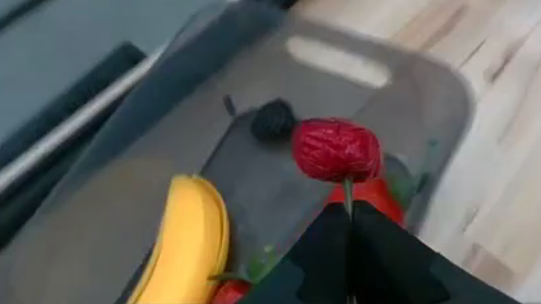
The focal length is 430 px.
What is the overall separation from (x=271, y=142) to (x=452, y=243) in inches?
4.69

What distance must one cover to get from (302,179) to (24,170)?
164mm

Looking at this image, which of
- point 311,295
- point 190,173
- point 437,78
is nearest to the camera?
point 311,295

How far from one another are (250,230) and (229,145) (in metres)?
0.056

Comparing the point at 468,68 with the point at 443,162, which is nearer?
the point at 443,162

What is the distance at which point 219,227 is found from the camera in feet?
0.718

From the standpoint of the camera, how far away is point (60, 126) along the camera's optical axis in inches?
11.09

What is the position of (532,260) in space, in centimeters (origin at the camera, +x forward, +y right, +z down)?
(21.7, 13.9, 5.8)

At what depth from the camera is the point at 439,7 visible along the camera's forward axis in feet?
1.000

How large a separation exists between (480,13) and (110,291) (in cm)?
29.9

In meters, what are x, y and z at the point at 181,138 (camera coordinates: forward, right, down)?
(0.275, -0.055, -0.008)

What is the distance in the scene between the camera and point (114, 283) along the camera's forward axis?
0.236 meters

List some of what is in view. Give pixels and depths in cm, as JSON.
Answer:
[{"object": "red berry", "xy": [338, 152], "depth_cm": 11.0}, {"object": "tub", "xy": [408, 90], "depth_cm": 20.6}]

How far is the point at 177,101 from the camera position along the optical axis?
28.7 centimetres

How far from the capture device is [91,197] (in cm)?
26.4

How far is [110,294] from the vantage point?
9.16 inches

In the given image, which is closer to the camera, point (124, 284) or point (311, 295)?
point (311, 295)

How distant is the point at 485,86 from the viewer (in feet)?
0.883
